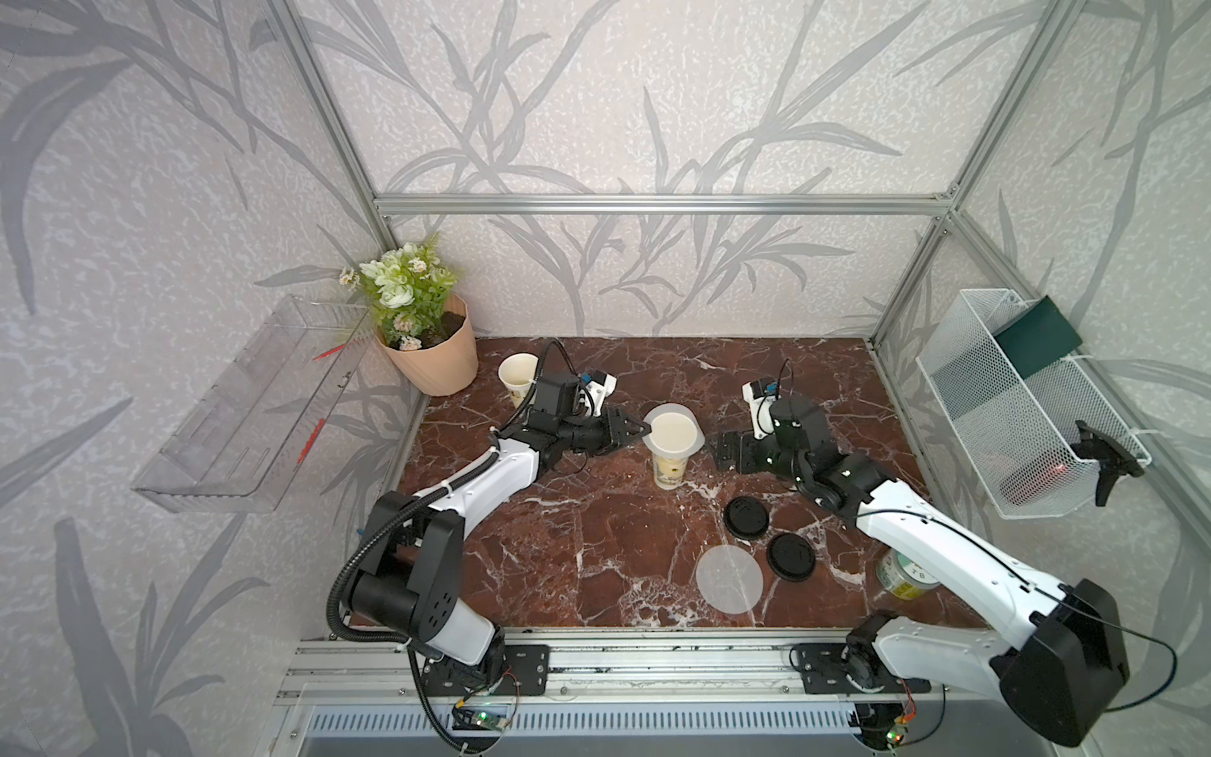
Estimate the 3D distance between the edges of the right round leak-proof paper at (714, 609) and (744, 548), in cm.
12.3
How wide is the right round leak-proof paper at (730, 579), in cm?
11.8
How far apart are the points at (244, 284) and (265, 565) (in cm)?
42.7
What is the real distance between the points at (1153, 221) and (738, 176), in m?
0.614
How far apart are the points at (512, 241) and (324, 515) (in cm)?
66.1
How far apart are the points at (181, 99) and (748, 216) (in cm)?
92.1
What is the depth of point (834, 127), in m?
0.870
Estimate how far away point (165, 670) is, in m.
0.566
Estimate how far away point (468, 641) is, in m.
0.606
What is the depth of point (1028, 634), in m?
0.414
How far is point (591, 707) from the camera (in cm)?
72.5
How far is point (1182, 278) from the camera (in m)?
0.580
